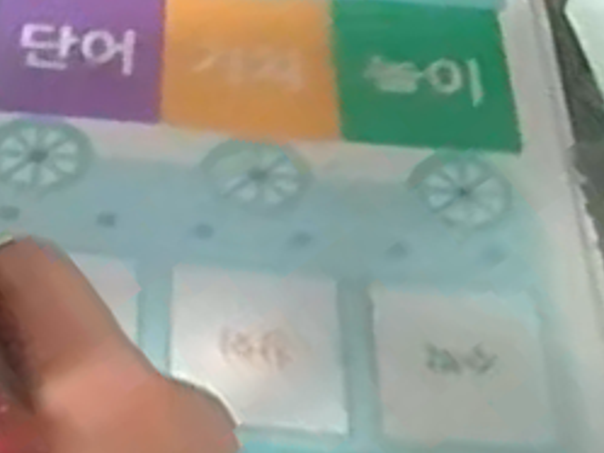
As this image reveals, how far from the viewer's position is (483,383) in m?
0.509

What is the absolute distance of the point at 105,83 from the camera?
0.579m

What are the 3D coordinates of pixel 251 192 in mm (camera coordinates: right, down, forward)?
(-19, -13, 552)

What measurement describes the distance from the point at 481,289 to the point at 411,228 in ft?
0.117

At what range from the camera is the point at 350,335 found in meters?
0.513

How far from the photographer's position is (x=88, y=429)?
11.12 inches

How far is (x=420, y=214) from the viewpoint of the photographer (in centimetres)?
56.0

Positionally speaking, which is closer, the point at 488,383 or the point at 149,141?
the point at 488,383

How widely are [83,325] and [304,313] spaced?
21.3 cm

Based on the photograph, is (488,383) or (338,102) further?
(338,102)

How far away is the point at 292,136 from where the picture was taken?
576mm

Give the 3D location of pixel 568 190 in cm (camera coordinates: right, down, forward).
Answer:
(10.3, -1.4, 58.1)

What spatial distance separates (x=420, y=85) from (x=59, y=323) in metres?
0.326

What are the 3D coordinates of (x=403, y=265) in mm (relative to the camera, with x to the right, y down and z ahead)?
(37, 14, 540)

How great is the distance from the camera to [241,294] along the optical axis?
1.699ft

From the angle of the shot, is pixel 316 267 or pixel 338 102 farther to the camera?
pixel 338 102

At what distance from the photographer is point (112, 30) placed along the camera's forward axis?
1.962ft

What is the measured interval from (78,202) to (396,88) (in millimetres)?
148

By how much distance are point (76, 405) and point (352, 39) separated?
0.357 m

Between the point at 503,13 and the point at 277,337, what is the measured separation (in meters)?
0.217

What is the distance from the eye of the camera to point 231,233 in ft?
1.760
